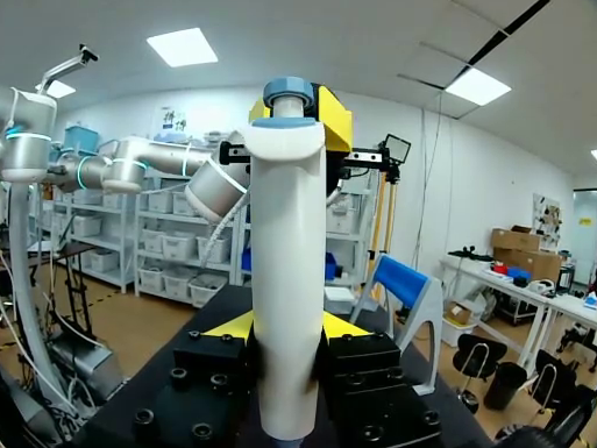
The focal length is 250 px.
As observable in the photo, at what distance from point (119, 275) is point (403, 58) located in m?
3.88

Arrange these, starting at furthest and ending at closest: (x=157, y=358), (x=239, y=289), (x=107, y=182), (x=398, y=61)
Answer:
(x=398, y=61) → (x=239, y=289) → (x=107, y=182) → (x=157, y=358)

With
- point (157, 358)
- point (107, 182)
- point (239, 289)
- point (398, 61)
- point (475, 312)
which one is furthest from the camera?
point (475, 312)

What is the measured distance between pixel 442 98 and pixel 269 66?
2.03 meters

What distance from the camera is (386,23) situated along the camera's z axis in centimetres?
132.7

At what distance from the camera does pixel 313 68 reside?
2.21m

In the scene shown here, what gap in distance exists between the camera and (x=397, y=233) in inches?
106.51

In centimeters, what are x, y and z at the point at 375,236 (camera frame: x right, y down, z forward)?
(66.3, 10.9, 204.7)

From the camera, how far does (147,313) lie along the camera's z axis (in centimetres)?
191.5

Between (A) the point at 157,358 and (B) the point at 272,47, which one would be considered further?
(B) the point at 272,47

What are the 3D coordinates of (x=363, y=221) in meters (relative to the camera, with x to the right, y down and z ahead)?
(0.683, -0.025, 2.517)

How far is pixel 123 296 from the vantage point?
2117mm

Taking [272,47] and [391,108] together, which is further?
[391,108]

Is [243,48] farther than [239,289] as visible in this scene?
Yes

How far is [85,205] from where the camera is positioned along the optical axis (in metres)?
2.16

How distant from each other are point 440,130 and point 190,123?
3210mm

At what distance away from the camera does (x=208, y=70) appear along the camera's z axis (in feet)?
7.49

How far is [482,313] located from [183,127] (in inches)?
172.00

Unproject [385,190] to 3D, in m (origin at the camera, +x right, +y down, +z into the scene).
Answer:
(0.982, -0.378, 2.624)

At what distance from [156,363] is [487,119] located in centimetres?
385.6

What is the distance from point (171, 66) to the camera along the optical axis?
6.891ft

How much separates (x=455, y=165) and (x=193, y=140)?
10.355ft

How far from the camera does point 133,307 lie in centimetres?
195.1
